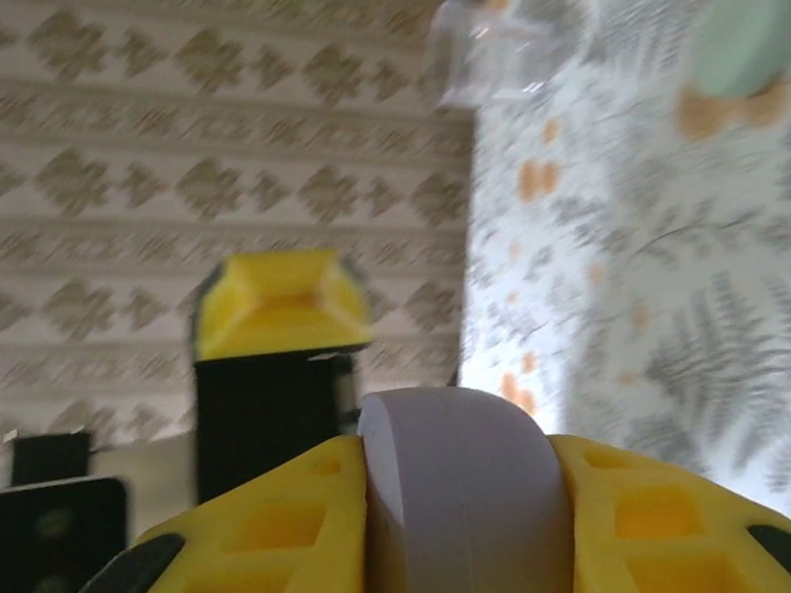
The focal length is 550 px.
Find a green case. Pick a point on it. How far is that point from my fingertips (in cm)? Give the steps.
Where the fingertips would meet: pixel (463, 467), depth ≈ 9.3 cm
Green case: pixel (750, 10), depth ≈ 23.7 cm
Forward = object depth - fingertip depth = 23.7 - 9.3 = 14.4 cm
Right of the fingertips ≈ 12.6 cm
Down from the fingertips ≈ -14.3 cm
Total distance = √(forward² + right² + down²) = √(14.4² + 12.6² + (-14.3)²) = 23.9 cm
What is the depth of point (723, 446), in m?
0.281
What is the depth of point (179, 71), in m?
0.603
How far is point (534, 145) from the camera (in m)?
0.493
